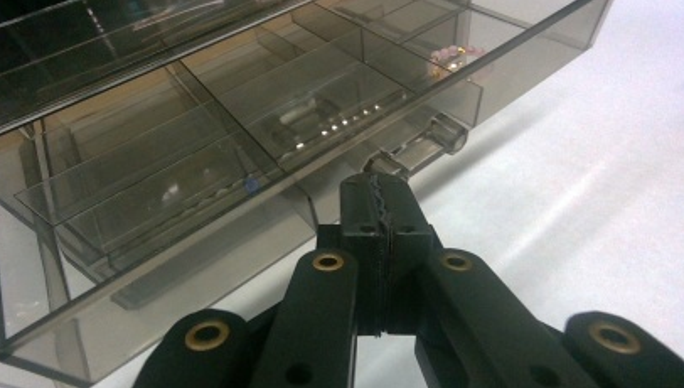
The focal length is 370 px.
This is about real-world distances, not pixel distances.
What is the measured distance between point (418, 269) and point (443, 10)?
17.3cm

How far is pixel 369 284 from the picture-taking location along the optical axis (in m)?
0.079

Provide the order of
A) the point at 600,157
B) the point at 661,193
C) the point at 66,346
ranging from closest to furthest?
the point at 66,346 < the point at 661,193 < the point at 600,157

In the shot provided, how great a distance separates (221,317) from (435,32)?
0.637 feet

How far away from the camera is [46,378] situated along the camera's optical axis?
0.081 meters

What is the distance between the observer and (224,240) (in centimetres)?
9.1

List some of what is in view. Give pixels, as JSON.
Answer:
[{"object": "small clear handle", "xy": [422, 142]}, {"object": "drawer", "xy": [233, 149]}]

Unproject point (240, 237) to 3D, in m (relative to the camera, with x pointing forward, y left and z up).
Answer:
(0.094, 0.026, -0.011)

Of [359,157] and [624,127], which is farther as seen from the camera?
[624,127]

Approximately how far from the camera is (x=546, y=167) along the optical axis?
210 mm

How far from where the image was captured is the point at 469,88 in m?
0.117

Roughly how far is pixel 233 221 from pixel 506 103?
11.3 centimetres

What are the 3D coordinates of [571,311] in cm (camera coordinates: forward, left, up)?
(15.7, -9.8, -5.0)

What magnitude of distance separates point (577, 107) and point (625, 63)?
0.065 meters

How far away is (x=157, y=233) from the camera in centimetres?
16.7

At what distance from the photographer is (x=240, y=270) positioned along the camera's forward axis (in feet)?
0.327

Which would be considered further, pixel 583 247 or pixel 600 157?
pixel 600 157

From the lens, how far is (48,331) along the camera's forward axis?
0.073 metres
